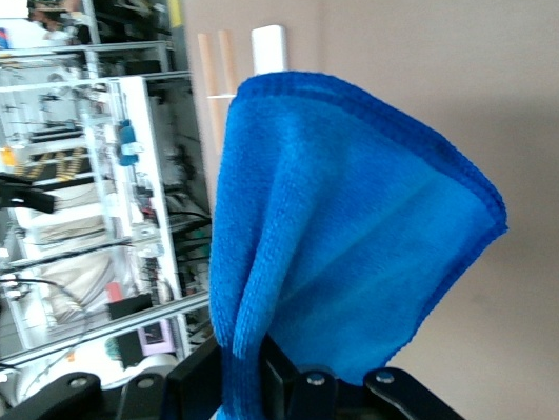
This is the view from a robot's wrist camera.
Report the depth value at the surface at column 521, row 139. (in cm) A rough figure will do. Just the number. 42
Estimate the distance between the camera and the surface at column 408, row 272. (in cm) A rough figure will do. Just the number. 16
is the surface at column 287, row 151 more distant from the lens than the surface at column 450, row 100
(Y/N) N
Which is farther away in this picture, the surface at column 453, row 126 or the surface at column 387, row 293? surface at column 453, row 126
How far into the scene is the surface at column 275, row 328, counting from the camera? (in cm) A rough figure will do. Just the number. 15
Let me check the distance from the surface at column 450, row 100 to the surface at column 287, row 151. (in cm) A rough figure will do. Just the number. 42
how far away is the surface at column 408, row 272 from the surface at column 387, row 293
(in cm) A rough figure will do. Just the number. 1
